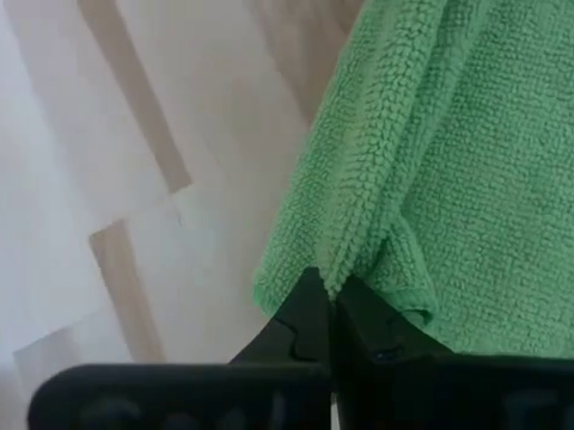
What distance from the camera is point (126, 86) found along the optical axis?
0.137 m

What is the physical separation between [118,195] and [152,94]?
1.46 inches

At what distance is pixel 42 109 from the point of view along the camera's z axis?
142 millimetres

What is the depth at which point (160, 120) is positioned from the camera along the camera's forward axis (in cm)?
13.4

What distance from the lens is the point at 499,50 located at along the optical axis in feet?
0.368

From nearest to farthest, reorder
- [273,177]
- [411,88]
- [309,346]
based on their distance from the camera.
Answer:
[309,346] < [411,88] < [273,177]

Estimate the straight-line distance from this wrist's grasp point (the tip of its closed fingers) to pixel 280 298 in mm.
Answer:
12

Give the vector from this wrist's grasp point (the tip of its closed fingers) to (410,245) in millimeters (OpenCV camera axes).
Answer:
(27, -10, 2)

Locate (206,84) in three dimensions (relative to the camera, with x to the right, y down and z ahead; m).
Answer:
(-0.028, -0.045, 0.132)

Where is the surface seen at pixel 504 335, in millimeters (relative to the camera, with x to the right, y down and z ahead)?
(63, 35, 113)

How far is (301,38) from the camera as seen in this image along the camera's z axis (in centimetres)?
12.7

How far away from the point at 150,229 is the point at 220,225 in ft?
0.083

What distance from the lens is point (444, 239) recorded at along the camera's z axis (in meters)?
0.116

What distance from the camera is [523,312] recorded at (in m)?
0.112

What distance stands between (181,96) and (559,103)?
4.58 inches

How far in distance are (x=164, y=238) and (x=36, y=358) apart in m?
0.066

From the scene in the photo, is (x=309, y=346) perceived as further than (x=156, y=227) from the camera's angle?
No

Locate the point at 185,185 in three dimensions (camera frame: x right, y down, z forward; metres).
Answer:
(-0.034, -0.010, 0.131)

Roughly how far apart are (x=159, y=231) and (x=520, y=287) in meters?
0.114

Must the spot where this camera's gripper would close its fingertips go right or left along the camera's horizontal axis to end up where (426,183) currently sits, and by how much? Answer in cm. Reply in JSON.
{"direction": "right", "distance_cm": 3.2}

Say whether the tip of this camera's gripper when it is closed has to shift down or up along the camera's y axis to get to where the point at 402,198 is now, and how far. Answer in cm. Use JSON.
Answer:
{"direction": "up", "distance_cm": 2.3}

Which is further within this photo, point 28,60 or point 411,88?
point 28,60

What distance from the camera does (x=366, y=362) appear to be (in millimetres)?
64

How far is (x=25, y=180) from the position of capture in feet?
0.464

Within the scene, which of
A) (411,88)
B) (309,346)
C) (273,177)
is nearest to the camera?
(309,346)

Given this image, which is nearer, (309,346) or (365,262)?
(309,346)
